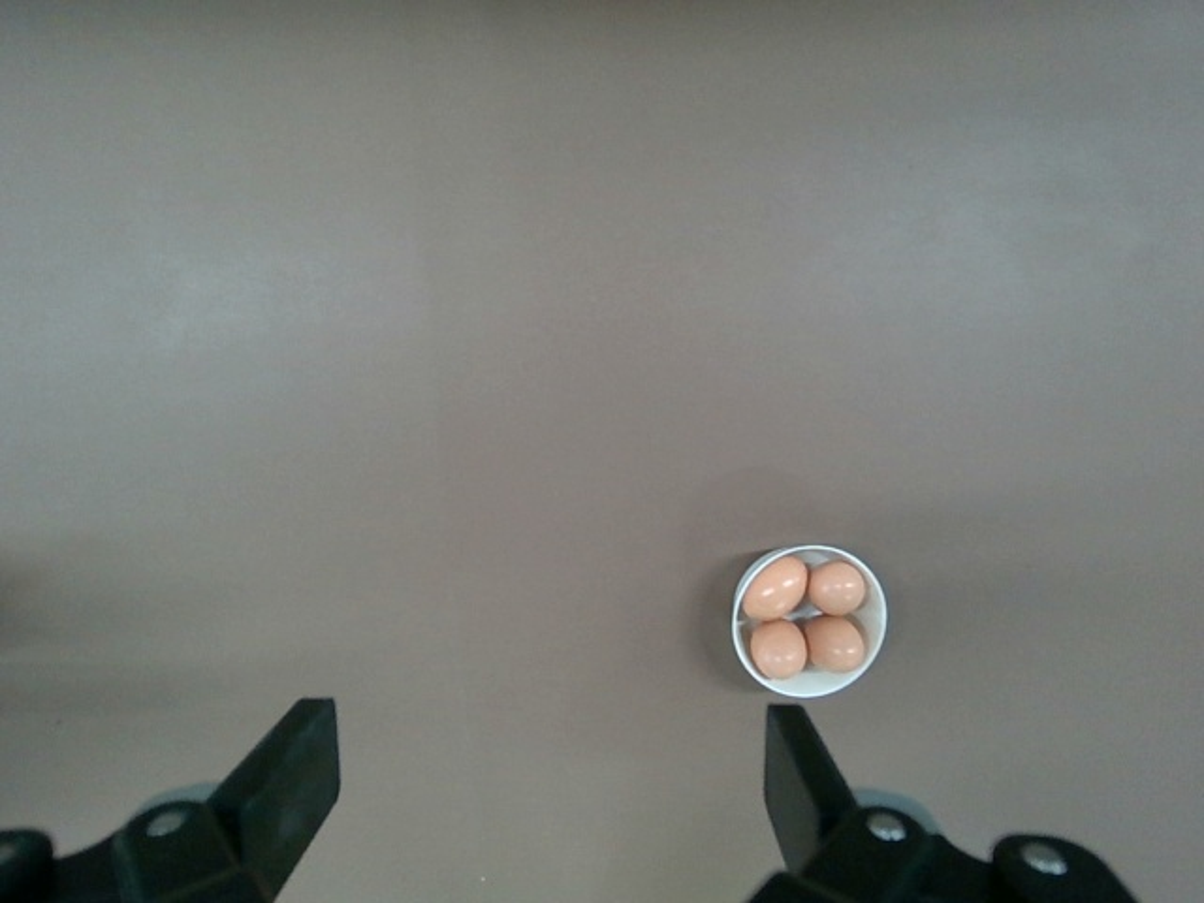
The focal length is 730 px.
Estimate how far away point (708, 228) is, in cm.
55.6
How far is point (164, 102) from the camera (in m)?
0.524
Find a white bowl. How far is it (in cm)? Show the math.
Pixel: (813, 681)
Endpoints: (732, 621), (887, 621)
Apparent size = 887 - 732 = 155 px
Real size ≈ 11.7 cm
Distance = focal length · real size / apparent size = 730 · 11.7 / 155 = 55.1 cm
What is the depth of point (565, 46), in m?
0.536
